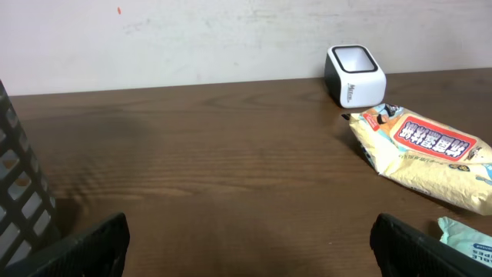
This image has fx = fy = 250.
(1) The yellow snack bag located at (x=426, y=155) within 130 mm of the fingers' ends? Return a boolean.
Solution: False
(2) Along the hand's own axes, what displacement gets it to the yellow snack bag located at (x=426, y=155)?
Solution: Right: 229 mm, down: 85 mm, forward: 205 mm
